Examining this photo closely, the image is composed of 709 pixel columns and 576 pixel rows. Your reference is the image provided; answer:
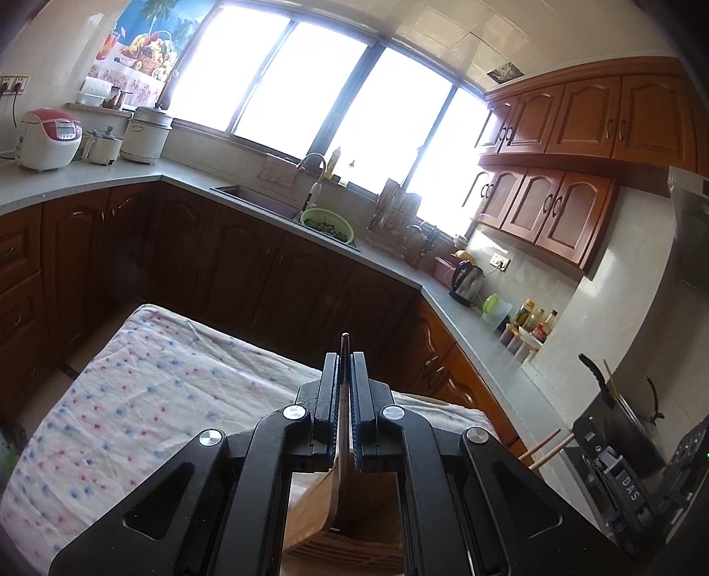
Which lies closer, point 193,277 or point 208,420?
point 208,420

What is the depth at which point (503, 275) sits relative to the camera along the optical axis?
5.007 ft

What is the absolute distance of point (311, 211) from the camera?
4.901 ft

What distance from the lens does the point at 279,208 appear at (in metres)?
1.546

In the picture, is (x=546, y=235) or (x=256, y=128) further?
(x=256, y=128)

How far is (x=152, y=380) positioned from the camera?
28.9cm

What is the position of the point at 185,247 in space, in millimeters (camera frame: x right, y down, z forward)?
(-790, -217, 1214)

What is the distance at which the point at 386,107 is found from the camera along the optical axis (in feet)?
5.440

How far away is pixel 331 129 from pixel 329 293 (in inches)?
47.62

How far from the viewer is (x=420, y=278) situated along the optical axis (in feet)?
4.829

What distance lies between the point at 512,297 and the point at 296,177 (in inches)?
59.72

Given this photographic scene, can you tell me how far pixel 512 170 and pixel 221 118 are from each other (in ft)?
6.619

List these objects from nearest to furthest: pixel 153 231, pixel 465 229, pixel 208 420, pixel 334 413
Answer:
pixel 334 413, pixel 208 420, pixel 153 231, pixel 465 229

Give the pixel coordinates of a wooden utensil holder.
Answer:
(324, 527)

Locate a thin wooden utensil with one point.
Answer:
[344,426]

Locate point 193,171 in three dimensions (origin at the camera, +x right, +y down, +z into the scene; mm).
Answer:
(-940, -760, 1439)

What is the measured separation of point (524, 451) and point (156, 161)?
6.918 ft

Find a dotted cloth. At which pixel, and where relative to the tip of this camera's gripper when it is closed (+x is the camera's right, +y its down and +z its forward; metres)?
[133,399], offset (-0.258, 0.100, 0.117)

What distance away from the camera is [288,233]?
48.23 inches

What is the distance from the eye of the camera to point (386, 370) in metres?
1.341
